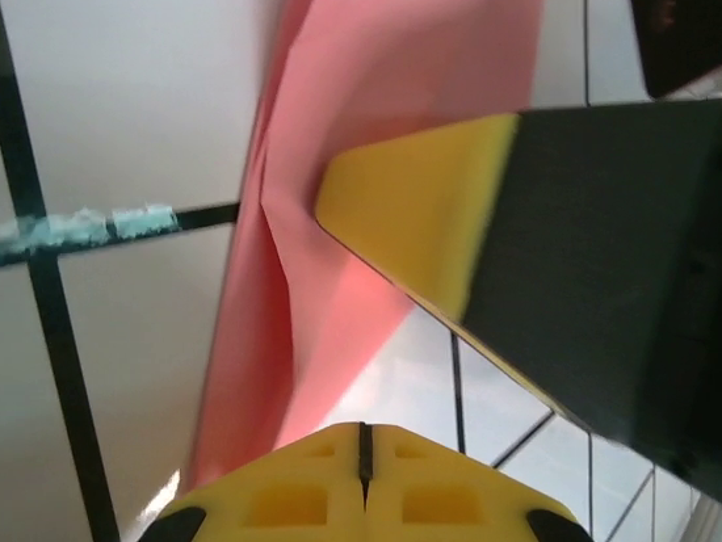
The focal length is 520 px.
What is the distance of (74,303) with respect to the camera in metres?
0.079

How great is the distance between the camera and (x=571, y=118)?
0.081 metres

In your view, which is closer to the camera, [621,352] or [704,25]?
[621,352]

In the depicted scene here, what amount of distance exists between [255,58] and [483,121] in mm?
45

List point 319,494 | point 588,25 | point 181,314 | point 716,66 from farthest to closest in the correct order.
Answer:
point 588,25 → point 716,66 → point 181,314 → point 319,494

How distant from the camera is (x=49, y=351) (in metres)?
0.078

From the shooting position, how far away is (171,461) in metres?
0.093

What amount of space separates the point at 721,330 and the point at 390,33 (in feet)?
0.305

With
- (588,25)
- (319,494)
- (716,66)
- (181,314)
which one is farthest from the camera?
(588,25)

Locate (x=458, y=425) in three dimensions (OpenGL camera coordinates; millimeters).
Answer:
(30, -47, -159)

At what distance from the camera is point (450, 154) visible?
0.285 ft

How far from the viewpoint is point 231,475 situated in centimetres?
7.3

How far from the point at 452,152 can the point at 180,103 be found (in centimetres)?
4.7

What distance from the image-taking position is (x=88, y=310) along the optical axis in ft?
0.266

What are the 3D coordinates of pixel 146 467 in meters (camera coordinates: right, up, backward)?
(-0.037, -0.034, -0.090)

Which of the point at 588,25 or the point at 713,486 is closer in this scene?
the point at 713,486

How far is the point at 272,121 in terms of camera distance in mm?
102

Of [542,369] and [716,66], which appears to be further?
[716,66]

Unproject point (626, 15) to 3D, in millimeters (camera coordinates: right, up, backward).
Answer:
(119, 115, -229)

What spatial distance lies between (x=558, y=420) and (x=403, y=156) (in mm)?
160

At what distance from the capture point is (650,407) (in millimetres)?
78

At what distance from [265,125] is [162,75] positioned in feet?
0.071

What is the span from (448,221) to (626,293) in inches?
1.15
